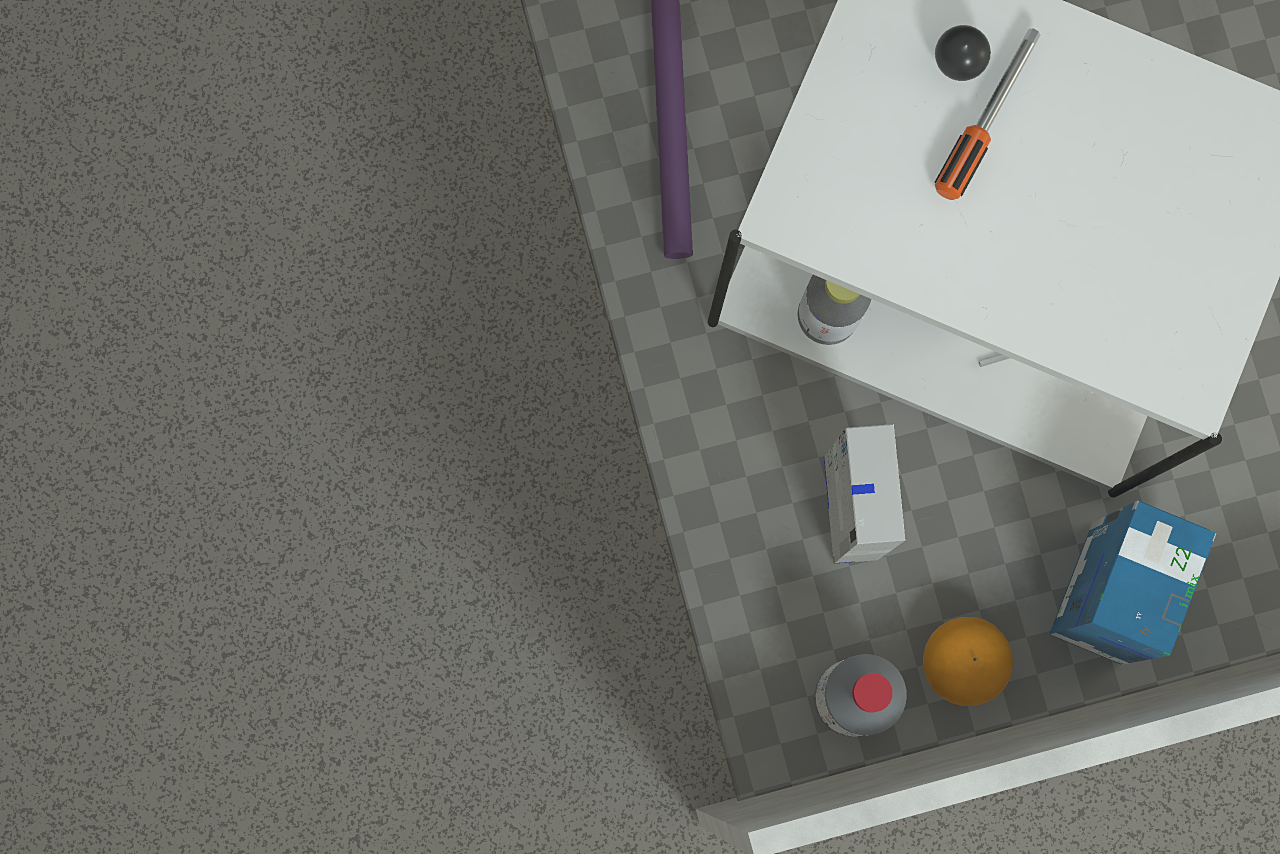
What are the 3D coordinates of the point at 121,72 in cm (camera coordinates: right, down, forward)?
(-62.1, -42.4, 269.3)

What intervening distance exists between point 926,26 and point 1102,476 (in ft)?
1.511

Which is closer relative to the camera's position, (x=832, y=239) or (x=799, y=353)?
(x=832, y=239)

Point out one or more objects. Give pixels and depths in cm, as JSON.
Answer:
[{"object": "screwdriver", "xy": [978, 133], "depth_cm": 160.8}, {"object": "box", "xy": [1133, 584], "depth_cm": 173.9}]

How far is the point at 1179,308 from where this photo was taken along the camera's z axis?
5.292 feet

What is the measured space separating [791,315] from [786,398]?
2.79 inches

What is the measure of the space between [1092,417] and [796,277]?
27.8 centimetres

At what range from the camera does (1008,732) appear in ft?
7.574

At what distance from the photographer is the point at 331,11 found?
271.0 cm

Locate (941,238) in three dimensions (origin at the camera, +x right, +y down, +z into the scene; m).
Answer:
(0.217, -0.135, 1.617)

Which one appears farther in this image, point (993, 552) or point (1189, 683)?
point (1189, 683)

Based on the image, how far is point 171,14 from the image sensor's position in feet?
8.875

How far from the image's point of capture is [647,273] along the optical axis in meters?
1.936

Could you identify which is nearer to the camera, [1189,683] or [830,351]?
[830,351]

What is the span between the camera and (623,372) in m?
1.924

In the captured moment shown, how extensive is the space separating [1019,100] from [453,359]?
3.744ft

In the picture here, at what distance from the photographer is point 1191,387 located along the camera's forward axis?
1.605 meters

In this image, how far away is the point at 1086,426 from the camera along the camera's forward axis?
1.907m
